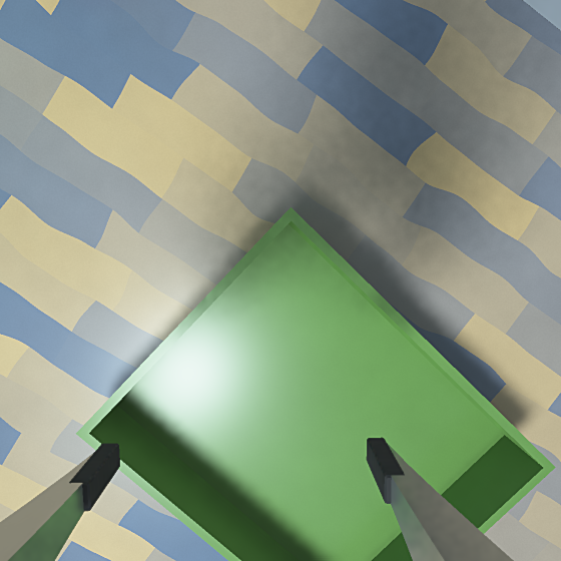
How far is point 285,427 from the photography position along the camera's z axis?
0.224m

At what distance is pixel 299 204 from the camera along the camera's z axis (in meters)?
0.212

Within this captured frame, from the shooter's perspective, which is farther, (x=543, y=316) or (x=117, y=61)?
(x=543, y=316)

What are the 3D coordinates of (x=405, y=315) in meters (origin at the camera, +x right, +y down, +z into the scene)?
(0.074, 0.021, 0.221)

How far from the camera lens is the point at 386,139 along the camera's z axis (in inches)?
8.24

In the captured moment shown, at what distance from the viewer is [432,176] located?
21.2cm

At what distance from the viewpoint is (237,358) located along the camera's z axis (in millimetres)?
219

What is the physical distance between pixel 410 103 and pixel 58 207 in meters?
0.205

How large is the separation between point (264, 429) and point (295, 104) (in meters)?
0.188

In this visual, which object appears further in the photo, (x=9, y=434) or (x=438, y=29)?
(x=9, y=434)

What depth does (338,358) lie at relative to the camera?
22.0 centimetres

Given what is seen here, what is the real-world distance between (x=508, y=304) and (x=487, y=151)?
9.0 cm

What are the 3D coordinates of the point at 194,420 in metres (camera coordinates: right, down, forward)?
(-0.051, 0.083, 0.222)

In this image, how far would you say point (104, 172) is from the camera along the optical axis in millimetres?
207

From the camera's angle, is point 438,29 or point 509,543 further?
point 509,543

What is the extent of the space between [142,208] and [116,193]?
16 mm

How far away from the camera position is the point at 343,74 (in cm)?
20.5
